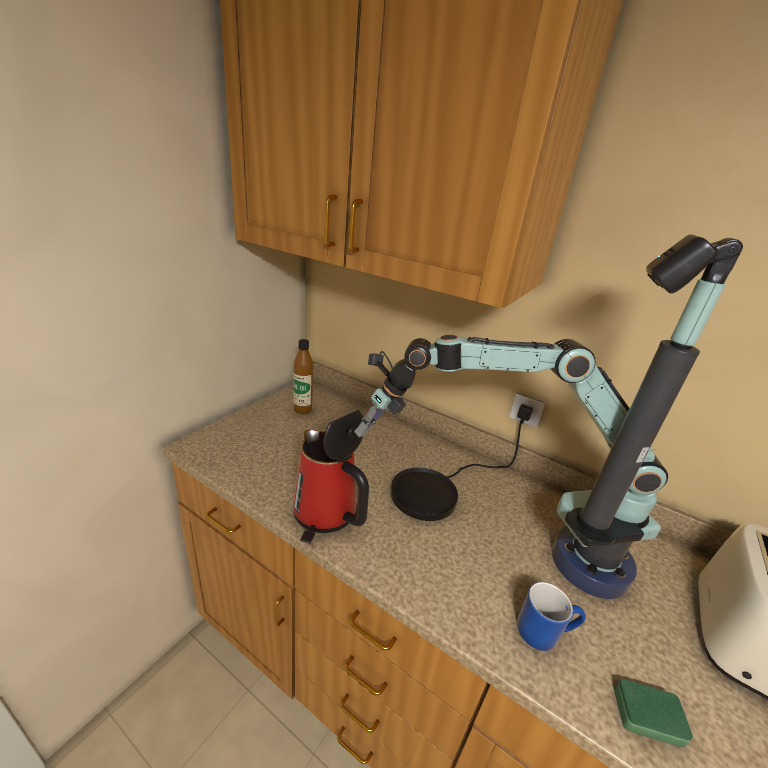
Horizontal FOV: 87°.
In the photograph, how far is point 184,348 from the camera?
3.695ft

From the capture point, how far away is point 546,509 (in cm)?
108.8

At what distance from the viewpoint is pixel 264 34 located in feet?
2.783

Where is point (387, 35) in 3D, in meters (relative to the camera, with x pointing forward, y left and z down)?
(0.717, -0.006, -0.626)

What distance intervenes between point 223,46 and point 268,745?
1.968m

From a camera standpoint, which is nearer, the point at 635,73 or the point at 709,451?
the point at 635,73

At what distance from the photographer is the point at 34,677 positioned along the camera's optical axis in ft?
3.543

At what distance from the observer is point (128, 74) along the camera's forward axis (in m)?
0.809

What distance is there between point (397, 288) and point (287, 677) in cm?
127.9

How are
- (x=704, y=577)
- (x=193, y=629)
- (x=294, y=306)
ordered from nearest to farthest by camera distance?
1. (x=704, y=577)
2. (x=294, y=306)
3. (x=193, y=629)

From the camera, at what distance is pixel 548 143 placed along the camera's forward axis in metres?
0.663

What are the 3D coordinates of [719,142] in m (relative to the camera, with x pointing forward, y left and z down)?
(0.758, -0.637, -0.459)

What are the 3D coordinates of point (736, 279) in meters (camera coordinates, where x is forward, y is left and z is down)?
(0.813, -0.717, -0.213)

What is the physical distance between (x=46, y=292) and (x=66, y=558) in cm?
69.5

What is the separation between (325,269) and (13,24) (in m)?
0.852

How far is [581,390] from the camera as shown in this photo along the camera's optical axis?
2.349ft

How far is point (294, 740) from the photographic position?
1304 mm

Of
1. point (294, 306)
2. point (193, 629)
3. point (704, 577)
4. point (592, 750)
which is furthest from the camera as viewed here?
point (193, 629)

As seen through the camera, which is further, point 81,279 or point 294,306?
point 294,306

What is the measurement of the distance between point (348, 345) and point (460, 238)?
0.738 meters

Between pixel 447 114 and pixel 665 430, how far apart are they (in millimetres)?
870

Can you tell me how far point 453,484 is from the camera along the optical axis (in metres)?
1.103

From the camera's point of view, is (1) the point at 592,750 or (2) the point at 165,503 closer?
(1) the point at 592,750
